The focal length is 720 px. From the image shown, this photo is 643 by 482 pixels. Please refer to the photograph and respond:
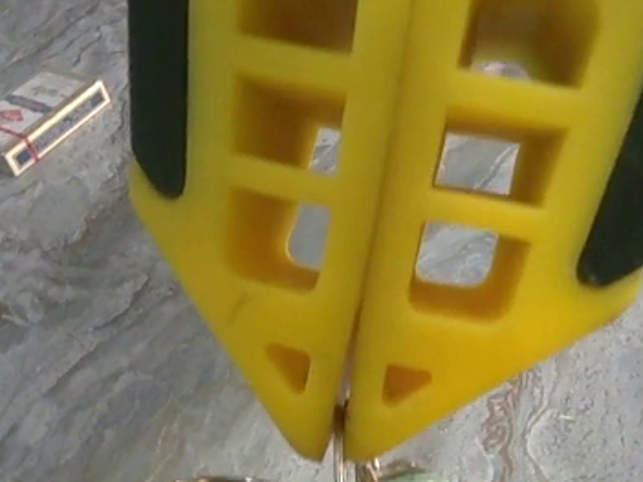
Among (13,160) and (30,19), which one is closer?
(13,160)

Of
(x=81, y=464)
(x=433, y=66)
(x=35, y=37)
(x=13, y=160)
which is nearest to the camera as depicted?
(x=433, y=66)

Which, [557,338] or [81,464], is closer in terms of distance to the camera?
[557,338]

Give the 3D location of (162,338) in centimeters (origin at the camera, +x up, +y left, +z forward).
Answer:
(-4.7, 7.7, 34.4)

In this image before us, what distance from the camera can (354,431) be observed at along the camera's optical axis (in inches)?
3.15

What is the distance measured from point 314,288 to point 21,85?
532mm

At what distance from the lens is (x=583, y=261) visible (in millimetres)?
67

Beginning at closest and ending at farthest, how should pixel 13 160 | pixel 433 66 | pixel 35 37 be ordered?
pixel 433 66 → pixel 13 160 → pixel 35 37

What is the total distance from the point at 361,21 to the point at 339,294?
2.6 cm

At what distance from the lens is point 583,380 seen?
11.65 inches

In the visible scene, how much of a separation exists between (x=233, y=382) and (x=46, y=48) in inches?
14.96

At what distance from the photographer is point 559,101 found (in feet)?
0.20

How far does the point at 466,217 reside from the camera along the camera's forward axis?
68mm

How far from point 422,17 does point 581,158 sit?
0.02 meters

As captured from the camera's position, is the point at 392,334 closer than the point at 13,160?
Yes

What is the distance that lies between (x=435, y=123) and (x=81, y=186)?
0.41 meters

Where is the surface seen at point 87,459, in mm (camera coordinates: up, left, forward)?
(-94, 101, 301)

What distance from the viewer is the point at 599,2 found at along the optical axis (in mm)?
59

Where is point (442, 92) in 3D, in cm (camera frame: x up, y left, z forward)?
(1.3, -1.1, 6.4)

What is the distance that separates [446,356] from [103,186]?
15.50 inches

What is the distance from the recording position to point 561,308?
70mm

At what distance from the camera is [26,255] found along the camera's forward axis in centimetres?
40.2

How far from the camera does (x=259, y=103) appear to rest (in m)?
0.07
